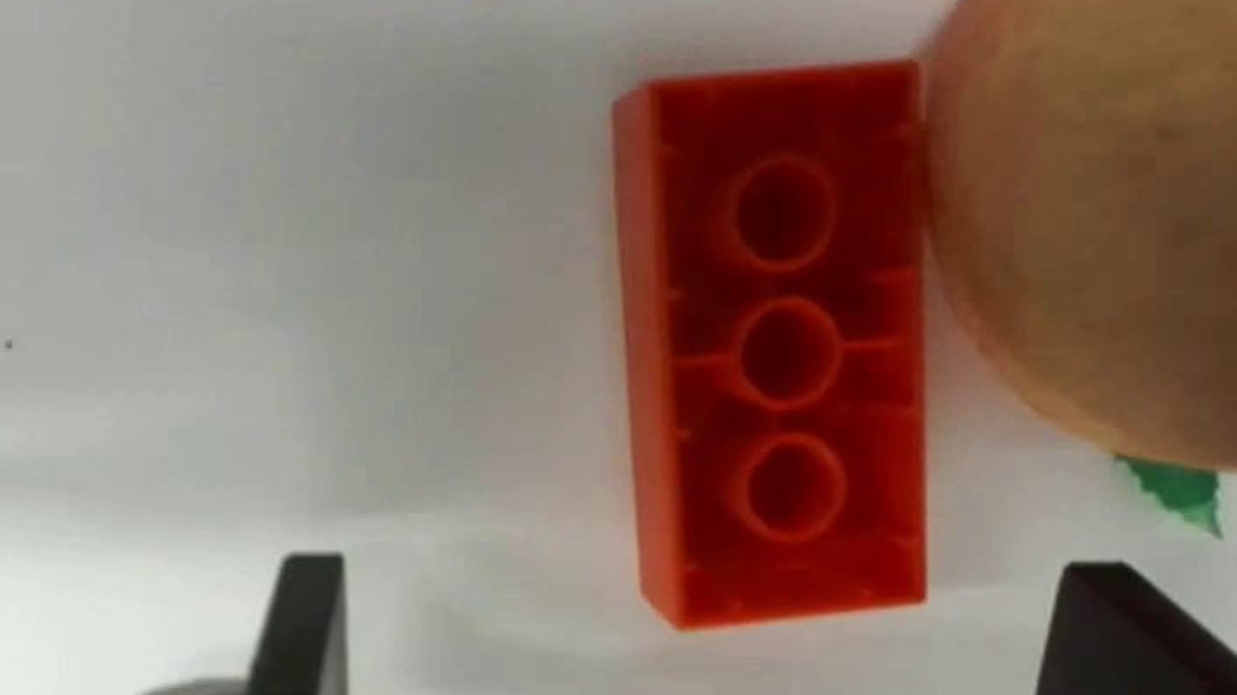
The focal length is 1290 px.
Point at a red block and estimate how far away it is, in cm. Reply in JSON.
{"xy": [768, 159], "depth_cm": 15.0}
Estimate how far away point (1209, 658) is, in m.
0.13
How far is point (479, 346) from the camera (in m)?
0.17
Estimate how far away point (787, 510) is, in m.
0.16
